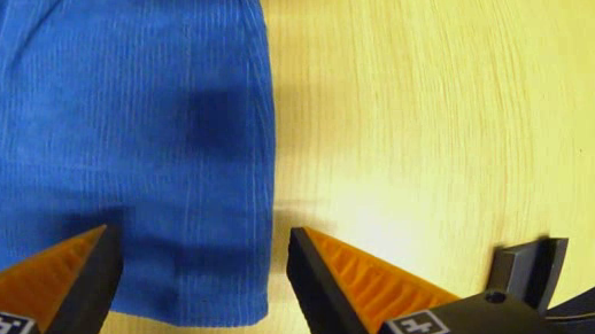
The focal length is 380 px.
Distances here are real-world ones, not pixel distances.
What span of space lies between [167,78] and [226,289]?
123 mm

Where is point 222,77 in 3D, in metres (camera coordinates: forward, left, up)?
(0.173, 0.036, 0.050)

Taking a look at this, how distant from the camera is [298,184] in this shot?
18.5cm

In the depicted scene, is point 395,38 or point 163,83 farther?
point 395,38

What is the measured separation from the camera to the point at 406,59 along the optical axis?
0.196 meters

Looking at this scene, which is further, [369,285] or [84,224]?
[84,224]

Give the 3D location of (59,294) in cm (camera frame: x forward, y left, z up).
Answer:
(9.0, 6.7, -4.9)

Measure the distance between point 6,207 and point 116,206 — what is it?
0.222 ft

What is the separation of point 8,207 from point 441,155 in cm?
23.9

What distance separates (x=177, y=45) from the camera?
0.170 metres

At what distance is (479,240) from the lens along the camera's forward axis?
199mm

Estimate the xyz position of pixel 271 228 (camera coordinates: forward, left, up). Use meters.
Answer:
(0.175, 0.011, -0.034)

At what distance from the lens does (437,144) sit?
19.7cm

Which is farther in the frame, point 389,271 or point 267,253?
point 267,253

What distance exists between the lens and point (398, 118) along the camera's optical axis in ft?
0.637

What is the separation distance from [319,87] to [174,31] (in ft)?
0.275

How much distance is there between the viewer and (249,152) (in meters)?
0.175

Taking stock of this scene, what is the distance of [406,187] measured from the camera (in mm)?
193

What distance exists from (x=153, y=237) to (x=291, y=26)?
5.66 inches

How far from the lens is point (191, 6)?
0.564 ft

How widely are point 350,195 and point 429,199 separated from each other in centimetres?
4.6
